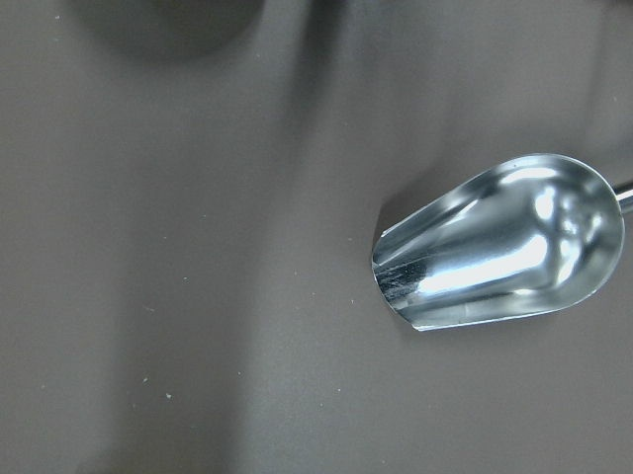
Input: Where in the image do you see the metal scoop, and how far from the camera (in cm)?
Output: [495, 246], 29.1 cm
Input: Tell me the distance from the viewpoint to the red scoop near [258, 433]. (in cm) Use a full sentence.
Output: The camera can't see the red scoop from here.
